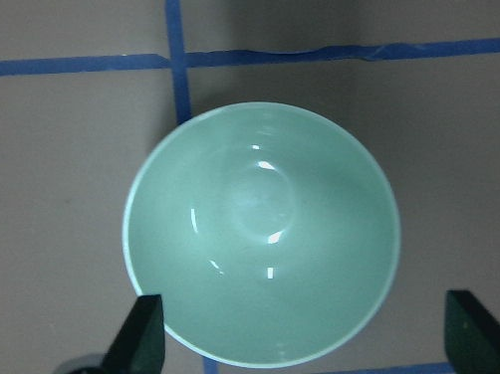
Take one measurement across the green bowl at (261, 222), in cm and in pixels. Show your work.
Physical size ~ 14.6 cm
Opposite edges: (123, 235), (398, 235)
Apparent size = 398 - 123 = 275 px
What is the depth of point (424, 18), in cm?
30.1
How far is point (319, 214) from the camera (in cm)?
30.4
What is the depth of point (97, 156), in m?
0.305
